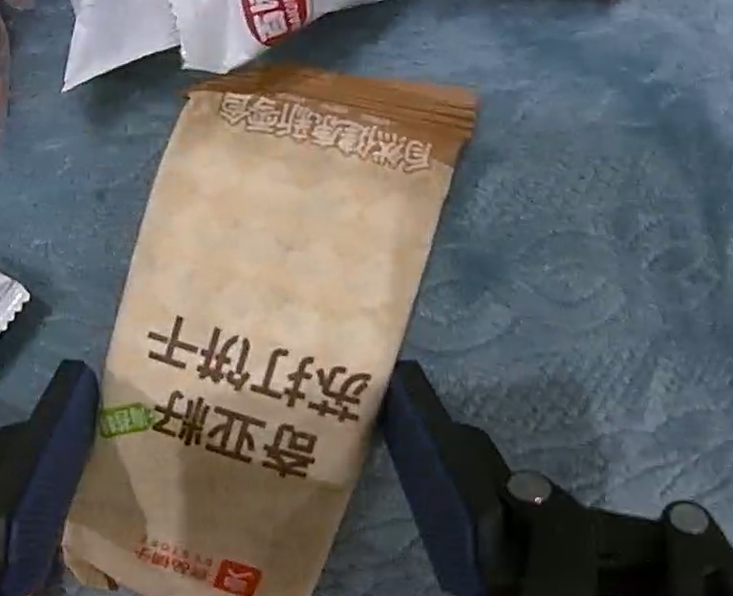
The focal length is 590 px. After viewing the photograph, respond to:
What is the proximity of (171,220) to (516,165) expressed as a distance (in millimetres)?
76

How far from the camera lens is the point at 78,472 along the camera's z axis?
0.305ft

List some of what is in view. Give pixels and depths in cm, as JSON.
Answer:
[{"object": "tan cracker packet", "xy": [286, 307], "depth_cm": 11.1}]

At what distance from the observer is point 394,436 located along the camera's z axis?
0.11 meters

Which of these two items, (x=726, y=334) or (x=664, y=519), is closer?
(x=664, y=519)

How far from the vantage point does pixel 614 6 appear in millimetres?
129

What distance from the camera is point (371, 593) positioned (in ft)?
0.42

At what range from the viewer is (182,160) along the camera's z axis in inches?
4.34

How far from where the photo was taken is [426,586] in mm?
128

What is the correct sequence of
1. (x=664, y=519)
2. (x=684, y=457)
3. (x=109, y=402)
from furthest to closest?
1. (x=684, y=457)
2. (x=109, y=402)
3. (x=664, y=519)

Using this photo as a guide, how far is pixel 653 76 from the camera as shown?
0.13 meters

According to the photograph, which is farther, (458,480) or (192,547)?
(192,547)

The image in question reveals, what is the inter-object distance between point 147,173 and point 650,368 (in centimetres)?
12.8

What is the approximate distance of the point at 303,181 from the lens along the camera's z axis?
0.11 metres

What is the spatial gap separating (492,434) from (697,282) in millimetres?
63

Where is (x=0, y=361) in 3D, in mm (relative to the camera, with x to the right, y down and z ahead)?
(-87, 18, 121)

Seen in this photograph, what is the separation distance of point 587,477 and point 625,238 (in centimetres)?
5.6

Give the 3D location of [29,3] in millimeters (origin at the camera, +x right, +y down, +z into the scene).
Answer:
(-86, -76, 119)
